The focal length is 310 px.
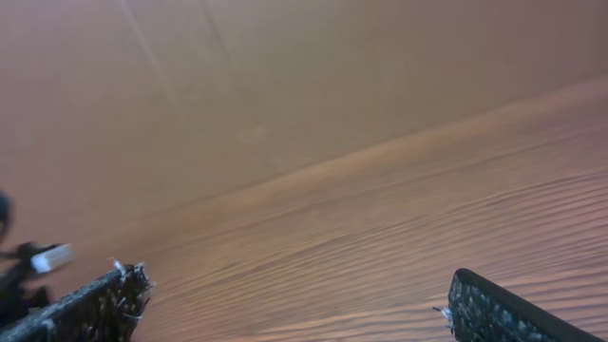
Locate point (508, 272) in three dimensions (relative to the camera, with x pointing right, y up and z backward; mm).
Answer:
(190, -94, -279)

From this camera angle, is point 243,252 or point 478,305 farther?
point 243,252

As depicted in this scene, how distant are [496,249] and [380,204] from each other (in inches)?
6.37

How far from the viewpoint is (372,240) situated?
1.255 ft

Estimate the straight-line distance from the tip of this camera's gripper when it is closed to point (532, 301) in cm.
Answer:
25.6

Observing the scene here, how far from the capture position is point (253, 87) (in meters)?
0.591

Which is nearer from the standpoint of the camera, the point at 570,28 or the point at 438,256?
the point at 438,256

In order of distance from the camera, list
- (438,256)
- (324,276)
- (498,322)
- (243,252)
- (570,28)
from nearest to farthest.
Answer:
1. (498,322)
2. (438,256)
3. (324,276)
4. (243,252)
5. (570,28)

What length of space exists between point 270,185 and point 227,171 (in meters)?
0.107

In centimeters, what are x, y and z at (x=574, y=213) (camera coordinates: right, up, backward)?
(27.6, -4.4, -30.8)

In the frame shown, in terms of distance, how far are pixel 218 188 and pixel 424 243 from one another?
0.475 metres

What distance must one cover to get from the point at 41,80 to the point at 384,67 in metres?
0.674

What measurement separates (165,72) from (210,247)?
344mm

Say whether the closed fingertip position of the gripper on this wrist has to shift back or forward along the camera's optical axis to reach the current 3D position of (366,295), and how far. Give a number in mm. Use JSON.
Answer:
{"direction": "forward", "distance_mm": 220}

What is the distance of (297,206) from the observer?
20.59 inches

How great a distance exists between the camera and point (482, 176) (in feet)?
1.355

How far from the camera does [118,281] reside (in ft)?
0.265

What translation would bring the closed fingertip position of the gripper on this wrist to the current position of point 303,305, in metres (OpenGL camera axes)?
(0.003, -0.112, -0.238)

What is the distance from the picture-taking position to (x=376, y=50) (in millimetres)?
546

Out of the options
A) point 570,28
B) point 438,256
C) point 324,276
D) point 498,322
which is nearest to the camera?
point 498,322

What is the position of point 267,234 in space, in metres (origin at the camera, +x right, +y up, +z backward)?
(-0.053, -0.101, -0.482)

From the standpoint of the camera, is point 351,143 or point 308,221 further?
point 351,143

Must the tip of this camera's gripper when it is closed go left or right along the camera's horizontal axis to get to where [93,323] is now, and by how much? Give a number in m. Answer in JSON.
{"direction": "left", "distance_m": 0.048}

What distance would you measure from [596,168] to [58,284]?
0.880 metres

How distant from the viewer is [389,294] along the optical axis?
306 mm

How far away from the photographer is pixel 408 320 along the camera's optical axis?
27.5 cm

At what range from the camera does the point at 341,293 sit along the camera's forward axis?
329mm
